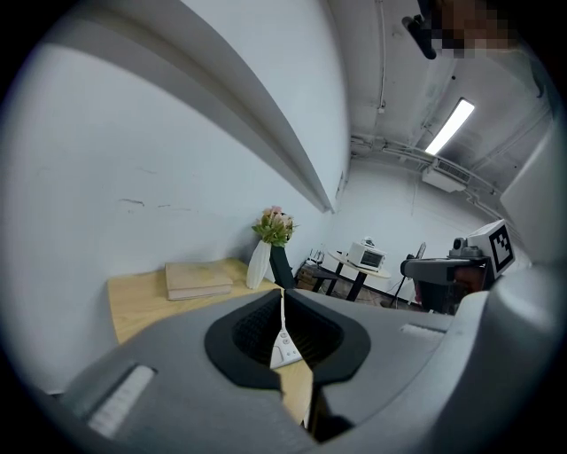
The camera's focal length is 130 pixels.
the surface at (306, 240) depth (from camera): 84.2 inches.
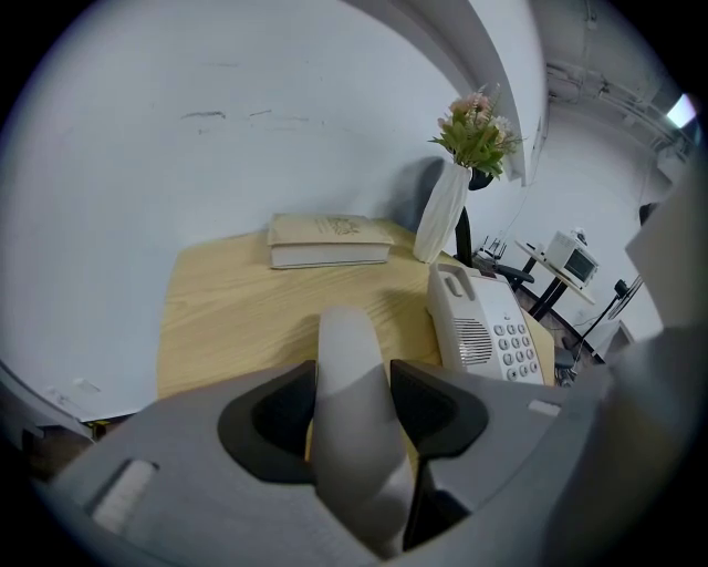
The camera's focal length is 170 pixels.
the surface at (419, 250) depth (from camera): 14.1 inches.
